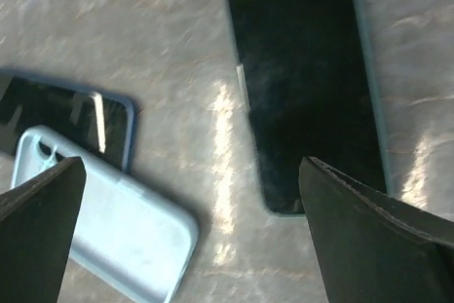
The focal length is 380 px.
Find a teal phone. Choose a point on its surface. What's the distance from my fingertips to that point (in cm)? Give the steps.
Where the fingertips would meet: pixel (190, 164), depth ≈ 14.9 cm
Teal phone: pixel (305, 71), depth ≈ 20.8 cm
Forward = object depth − fingertip depth = 20.8 − 14.9 = 5.9 cm
Right of the fingertips ≈ 6.2 cm
Down from the fingertips ≈ -4.2 cm
Total distance = √(forward² + right² + down²) = √(5.9² + 6.2² + (-4.2)²) = 9.5 cm
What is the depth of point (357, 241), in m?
0.10
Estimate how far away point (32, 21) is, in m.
0.30
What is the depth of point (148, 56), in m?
0.26
